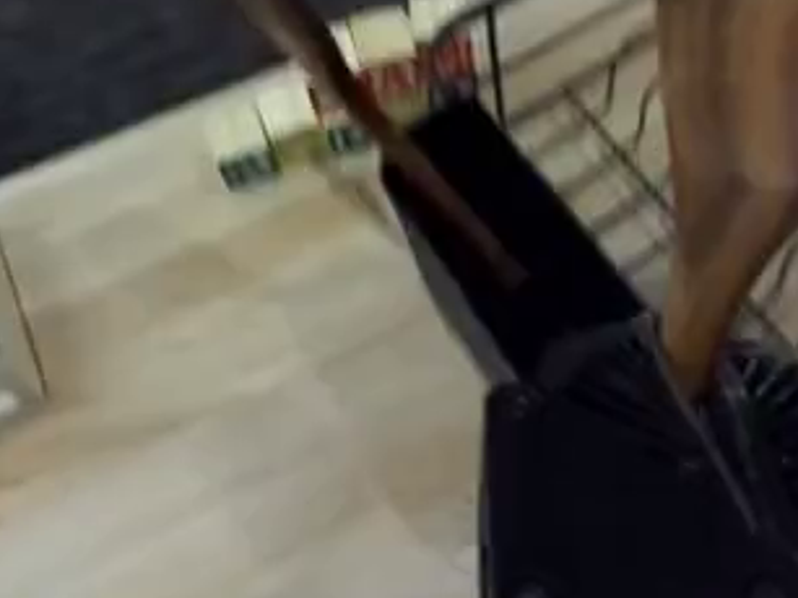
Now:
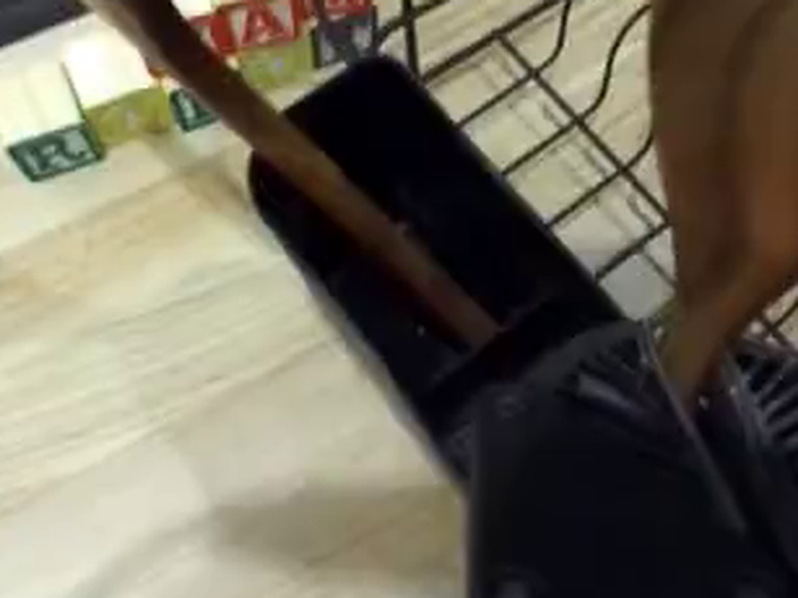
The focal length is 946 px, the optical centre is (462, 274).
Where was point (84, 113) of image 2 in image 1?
[269, 141]
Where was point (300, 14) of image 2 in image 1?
[419, 73]
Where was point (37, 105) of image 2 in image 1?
[238, 135]
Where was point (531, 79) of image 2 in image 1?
[587, 121]
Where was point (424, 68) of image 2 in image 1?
[509, 113]
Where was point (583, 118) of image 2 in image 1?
[624, 152]
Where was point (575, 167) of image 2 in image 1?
[618, 190]
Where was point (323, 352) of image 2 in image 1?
[425, 316]
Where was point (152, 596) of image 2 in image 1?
[301, 472]
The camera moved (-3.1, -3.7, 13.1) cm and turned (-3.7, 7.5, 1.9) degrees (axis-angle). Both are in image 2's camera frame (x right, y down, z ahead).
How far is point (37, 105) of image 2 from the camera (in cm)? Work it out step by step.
Match in image 1: (238, 135)
Lens distortion: small
Without the rotation = (238, 135) rotated by (3.7, -7.5, -1.9) degrees = (93, 75)
Disparity in x = 93 - 37 = 56 px
Pixels from centre = 93 - 462 = -369 px
Depth = (focal length * move right - pixels from centre * move ahead) / disparity = (946 * (-3.1) - (-369) * 13.1) / 56 = (-2932.6 - (-4833.9)) / 56 = 1901.3 / 56 = 34.0 cm
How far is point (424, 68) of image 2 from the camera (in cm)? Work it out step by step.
Match in image 1: (509, 113)
Lens distortion: small
Without the rotation = (509, 113) rotated by (3.7, -7.5, -1.9) degrees = (378, 49)
Disparity in x = 378 - 424 = -46 px
Pixels from centre = 378 - 462 = -84 px
Depth = (focal length * move right - pixels from centre * move ahead) / disparity = (946 * (-3.1) - (-84) * 13.1) / (-46) = (-2932.6 - (-1100.4)) / (-46) = -1832.2 / (-46) = 39.8 cm
